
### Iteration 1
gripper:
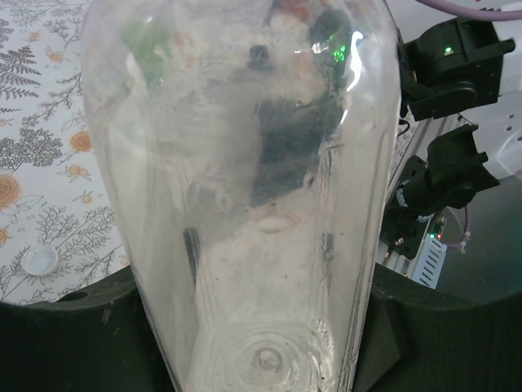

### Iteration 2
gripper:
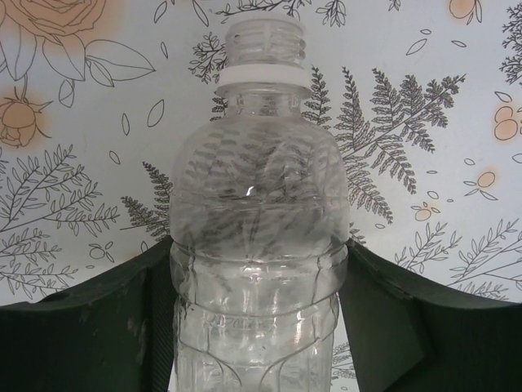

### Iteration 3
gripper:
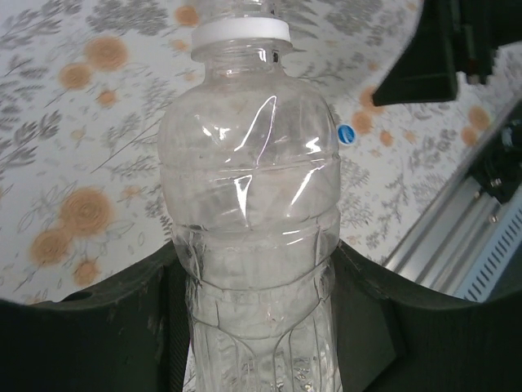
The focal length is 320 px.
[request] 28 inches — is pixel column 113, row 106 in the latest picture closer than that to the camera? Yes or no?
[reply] Yes
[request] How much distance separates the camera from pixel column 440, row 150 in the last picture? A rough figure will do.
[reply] 17 inches
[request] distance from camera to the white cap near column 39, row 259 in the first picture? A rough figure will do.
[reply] 13 inches
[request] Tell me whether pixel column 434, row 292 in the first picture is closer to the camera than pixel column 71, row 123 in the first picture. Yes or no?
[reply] Yes
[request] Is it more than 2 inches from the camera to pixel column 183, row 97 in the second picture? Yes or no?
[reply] Yes
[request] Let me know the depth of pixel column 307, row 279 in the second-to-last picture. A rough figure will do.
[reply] 4 inches
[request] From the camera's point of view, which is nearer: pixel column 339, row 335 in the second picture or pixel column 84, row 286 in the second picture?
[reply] Pixel column 84, row 286 in the second picture
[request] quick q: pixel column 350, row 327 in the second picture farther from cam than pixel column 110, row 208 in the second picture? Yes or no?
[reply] No
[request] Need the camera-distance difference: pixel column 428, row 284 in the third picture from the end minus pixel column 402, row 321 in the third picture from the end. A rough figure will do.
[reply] 16 inches
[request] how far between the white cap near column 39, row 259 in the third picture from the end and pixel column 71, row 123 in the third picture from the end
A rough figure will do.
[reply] 7 inches
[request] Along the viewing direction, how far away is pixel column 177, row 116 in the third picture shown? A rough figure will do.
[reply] 4 inches
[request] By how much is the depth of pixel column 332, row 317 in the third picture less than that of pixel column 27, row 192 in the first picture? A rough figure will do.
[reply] 10 inches
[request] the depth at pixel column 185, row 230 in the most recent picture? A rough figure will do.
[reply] 4 inches
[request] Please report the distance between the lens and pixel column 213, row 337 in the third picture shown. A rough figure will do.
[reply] 4 inches
